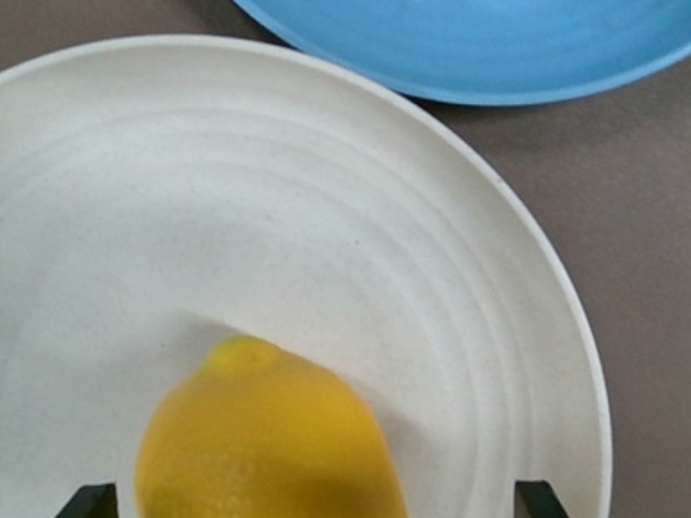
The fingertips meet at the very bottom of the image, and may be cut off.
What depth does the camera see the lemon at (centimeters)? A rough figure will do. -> 15 cm.
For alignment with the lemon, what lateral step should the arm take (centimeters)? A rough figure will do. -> Left by 1 cm.
